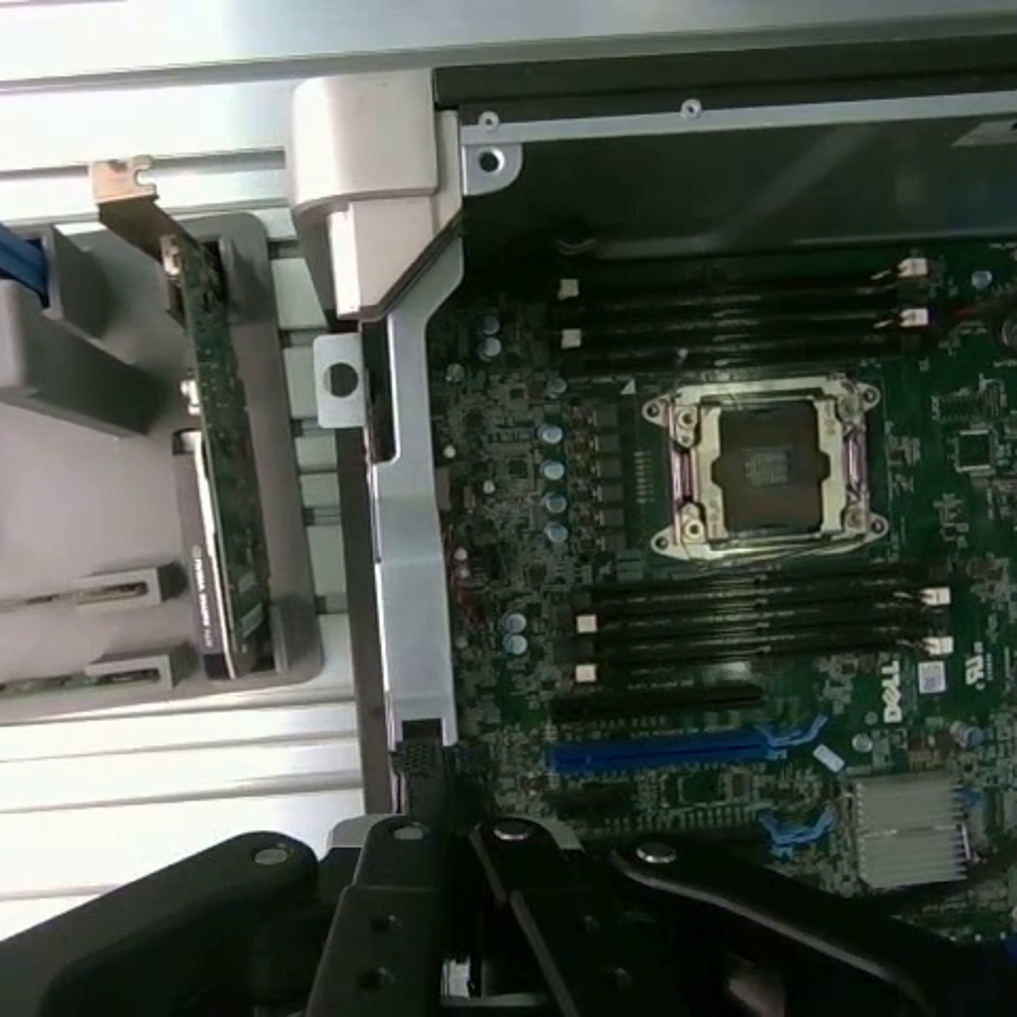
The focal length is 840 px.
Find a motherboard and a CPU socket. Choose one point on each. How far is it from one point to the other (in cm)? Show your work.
Motherboard: pixel (759, 498), depth ≈ 35.2 cm
CPU socket: pixel (770, 454), depth ≈ 35.2 cm
Gap in the image plane ≈ 1.9 cm
Depth gap = 35.2 - 35.2 = 0.0 cm
Total distance = √(gap in the image plane² + depth gap²) = √(1.9² + 0.0²) = 1.9 cm
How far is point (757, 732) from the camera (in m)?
0.355
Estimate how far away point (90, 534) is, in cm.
36.1
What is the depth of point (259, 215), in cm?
37.2
